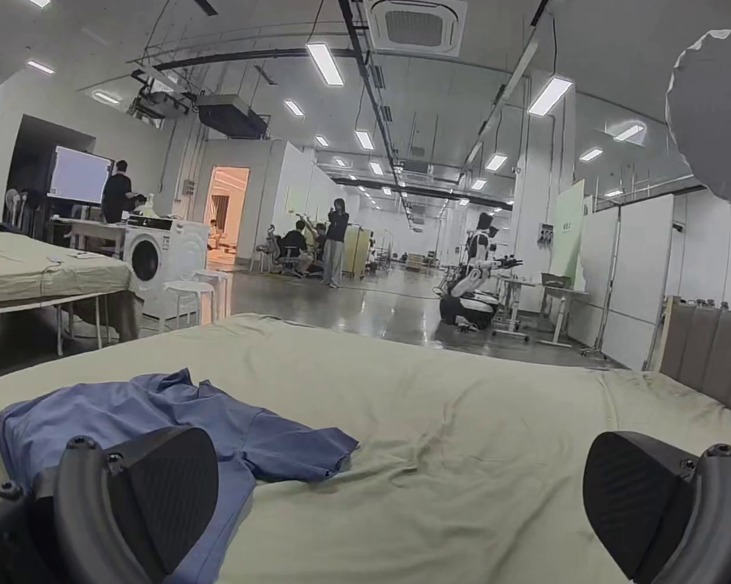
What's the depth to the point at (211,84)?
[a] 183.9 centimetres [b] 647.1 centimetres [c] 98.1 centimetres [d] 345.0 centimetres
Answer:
[b] 647.1 centimetres
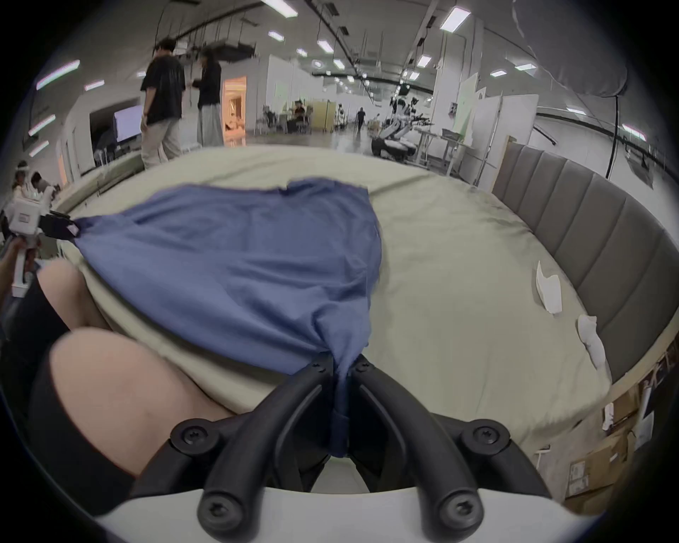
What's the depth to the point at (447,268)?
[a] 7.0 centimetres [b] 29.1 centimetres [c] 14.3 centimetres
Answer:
[b] 29.1 centimetres
